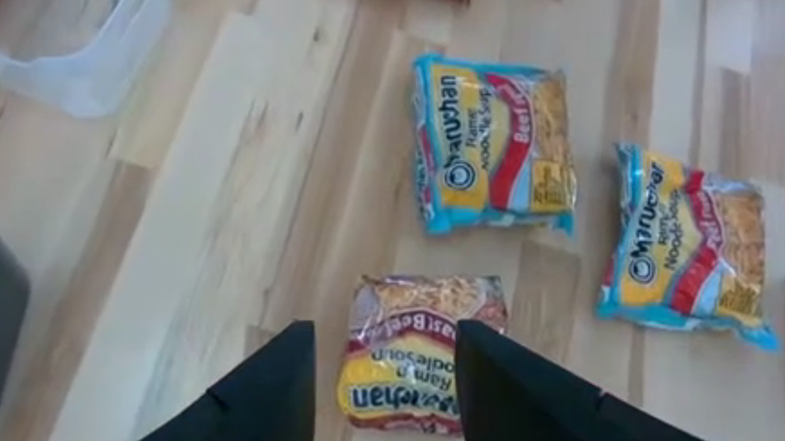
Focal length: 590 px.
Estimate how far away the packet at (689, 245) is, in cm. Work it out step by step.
Physical size ~ 10.2 cm
Opposite edges: (621, 237), (764, 254)
Apparent size = sqrt((764 - 621)**2 + (254 - 237)**2) = 144 px
Depth = focal length * physical size / apparent size = 590 * 10.2 / 144 = 41.8 cm
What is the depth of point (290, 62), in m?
0.45
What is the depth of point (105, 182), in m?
0.40
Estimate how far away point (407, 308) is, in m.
0.35
